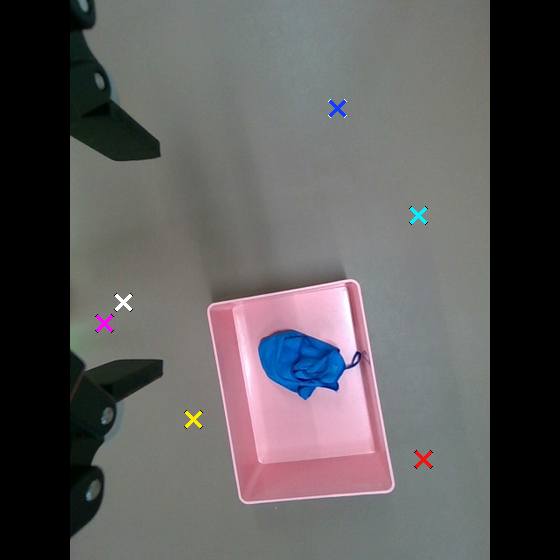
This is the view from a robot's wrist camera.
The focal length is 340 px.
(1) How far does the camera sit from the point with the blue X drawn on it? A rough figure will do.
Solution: about 61 centimetres
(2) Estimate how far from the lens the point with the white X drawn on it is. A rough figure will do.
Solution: about 67 centimetres
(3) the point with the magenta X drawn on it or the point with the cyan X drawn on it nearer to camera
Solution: the point with the cyan X drawn on it
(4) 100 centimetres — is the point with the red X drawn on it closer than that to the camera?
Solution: yes
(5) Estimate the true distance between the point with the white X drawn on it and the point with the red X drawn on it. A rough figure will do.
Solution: about 63 centimetres
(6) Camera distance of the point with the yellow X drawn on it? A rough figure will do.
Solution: about 65 centimetres
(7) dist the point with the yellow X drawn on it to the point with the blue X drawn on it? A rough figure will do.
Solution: about 64 centimetres
